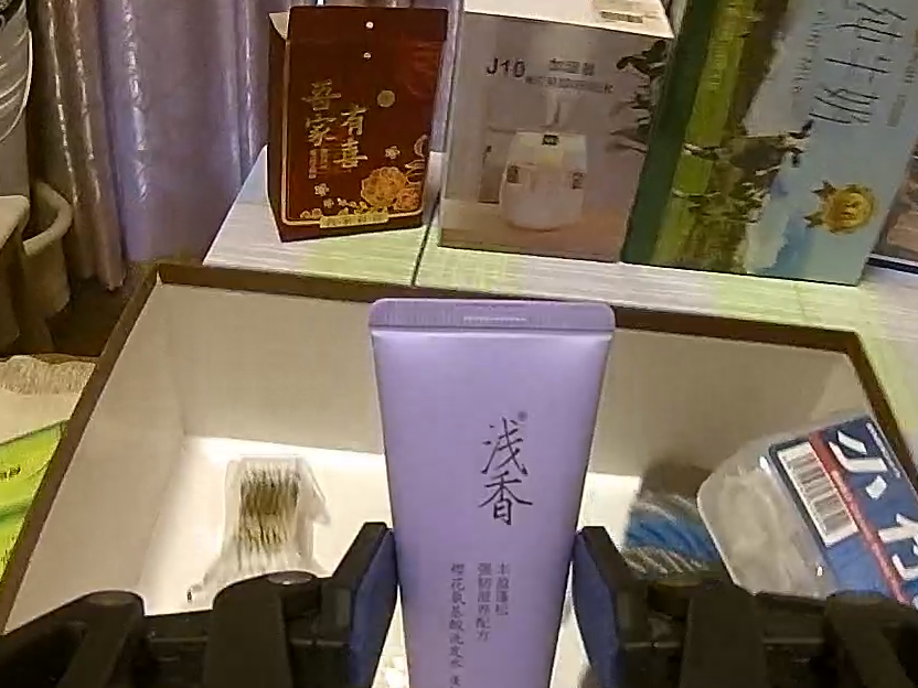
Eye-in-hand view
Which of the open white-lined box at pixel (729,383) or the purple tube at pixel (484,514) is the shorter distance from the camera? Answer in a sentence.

In this photo, of the open white-lined box at pixel (729,383) and the purple tube at pixel (484,514), the one closer to the camera is the purple tube.

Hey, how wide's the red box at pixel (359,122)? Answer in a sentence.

Measured across, the red box at pixel (359,122) comes to 11.1 centimeters.

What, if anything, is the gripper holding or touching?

A purple squeeze tube.

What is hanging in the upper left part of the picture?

A shiny, pale purple curtain.

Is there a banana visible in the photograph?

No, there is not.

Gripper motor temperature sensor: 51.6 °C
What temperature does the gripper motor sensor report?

The gripper motor temperature sensor reports 51.6 °C.

